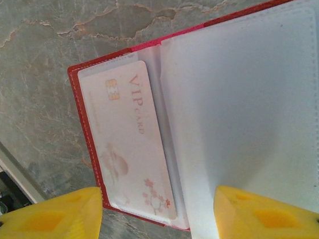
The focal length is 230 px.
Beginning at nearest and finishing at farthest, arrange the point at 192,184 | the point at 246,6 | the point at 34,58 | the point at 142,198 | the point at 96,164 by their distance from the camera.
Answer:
1. the point at 246,6
2. the point at 192,184
3. the point at 142,198
4. the point at 96,164
5. the point at 34,58

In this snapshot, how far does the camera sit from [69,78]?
162 mm

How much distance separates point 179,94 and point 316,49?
52 millimetres

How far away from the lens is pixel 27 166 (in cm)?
25.8

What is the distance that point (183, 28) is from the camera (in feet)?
0.33

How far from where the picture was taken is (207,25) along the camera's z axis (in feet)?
0.30

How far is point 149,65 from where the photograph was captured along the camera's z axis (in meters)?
0.11

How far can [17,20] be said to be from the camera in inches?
7.21

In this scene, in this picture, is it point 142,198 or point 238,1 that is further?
point 142,198

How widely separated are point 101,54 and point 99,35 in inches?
0.44

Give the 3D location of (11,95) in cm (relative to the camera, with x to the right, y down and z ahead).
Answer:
(-15.7, -2.5, 23.3)

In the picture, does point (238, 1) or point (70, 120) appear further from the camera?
point (70, 120)

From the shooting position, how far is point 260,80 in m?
0.08

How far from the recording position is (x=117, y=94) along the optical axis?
124 mm

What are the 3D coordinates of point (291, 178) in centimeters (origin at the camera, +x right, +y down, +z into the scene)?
(5.0, 2.2, 8.6)

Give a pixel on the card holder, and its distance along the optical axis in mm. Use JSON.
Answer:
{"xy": [241, 85], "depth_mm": 86}

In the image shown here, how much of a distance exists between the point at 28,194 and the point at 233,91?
28.1 centimetres

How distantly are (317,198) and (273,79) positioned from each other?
48mm
